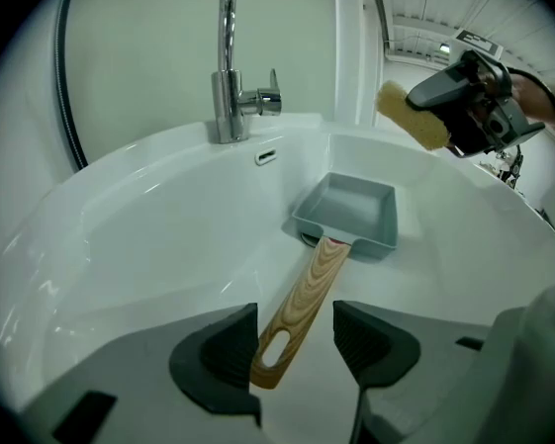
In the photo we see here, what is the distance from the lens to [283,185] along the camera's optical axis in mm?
266

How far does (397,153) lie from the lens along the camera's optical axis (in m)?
0.313

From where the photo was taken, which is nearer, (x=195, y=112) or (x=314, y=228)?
(x=314, y=228)

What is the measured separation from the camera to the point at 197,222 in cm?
15.2

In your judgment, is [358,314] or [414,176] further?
[414,176]

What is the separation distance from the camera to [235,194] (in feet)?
0.622

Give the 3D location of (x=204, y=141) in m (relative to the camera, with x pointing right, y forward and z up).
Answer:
(-0.121, 0.222, 0.132)

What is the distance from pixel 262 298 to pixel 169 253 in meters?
0.112

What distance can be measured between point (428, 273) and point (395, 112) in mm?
234

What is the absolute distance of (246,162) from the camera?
198 mm

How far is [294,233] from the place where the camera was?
0.249m

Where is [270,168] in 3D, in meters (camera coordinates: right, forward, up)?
(-0.012, 0.236, 0.086)

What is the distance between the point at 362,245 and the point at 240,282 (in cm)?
17.7

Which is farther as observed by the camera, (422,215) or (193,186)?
(422,215)

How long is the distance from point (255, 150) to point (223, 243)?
13.7cm

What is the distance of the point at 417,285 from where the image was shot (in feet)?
0.495

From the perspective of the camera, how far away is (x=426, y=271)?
0.528 ft

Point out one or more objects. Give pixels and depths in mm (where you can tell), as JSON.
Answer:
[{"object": "yellow sponge", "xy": [410, 115], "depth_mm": 107}, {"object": "chrome faucet", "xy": [234, 87]}, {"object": "wooden handle", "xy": [302, 301], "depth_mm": 117}, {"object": "square grey-blue pan", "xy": [352, 212], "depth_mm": 285}]
